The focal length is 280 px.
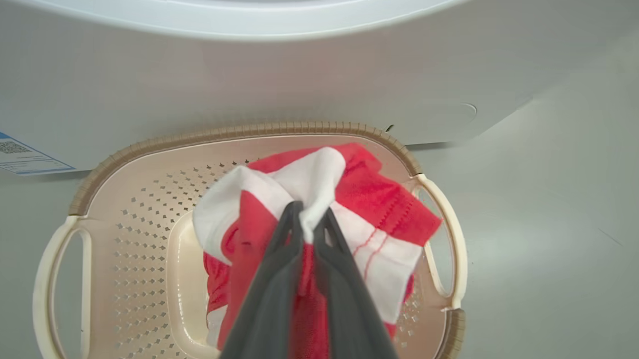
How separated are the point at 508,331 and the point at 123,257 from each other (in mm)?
431

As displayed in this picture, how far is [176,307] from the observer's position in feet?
0.929

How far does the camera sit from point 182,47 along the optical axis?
5.58 inches

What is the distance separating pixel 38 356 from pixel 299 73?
366 millimetres

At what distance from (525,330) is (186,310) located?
1.310 feet

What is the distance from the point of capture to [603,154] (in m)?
0.464

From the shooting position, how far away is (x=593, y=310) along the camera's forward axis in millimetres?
373

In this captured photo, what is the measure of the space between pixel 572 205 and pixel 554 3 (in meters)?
0.389

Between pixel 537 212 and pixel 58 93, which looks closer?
pixel 58 93

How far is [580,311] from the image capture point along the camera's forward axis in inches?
14.50

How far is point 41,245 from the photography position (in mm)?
281

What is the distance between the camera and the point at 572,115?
0.476m

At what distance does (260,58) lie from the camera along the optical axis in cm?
15.9

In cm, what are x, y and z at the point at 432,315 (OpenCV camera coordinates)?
(8.2, 9.8, 20.5)

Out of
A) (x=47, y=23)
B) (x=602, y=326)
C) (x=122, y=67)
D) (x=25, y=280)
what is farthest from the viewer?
(x=602, y=326)

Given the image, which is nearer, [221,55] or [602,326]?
[221,55]

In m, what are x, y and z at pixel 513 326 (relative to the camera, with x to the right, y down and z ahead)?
(0.238, 0.181, 0.345)

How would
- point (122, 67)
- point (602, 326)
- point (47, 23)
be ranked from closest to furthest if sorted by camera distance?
point (47, 23) → point (122, 67) → point (602, 326)

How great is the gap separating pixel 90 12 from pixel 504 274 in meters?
0.468

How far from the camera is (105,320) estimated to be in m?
0.213

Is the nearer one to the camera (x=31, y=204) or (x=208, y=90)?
(x=208, y=90)

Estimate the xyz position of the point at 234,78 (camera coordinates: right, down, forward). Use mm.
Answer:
(-55, -65, 174)

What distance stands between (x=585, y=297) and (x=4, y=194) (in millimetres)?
733
